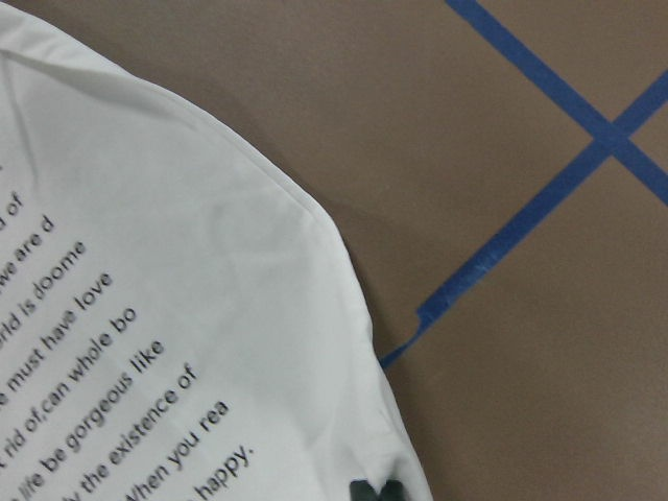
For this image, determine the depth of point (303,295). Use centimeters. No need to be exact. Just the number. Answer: 23
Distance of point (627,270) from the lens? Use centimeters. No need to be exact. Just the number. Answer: 21
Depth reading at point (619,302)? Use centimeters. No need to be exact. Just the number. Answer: 21
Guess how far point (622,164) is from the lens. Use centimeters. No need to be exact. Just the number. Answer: 22
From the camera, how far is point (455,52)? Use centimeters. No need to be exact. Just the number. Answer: 23
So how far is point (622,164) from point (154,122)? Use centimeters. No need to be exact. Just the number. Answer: 22
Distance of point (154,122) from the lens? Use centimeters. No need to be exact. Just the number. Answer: 24
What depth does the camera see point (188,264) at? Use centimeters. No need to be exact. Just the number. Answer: 24
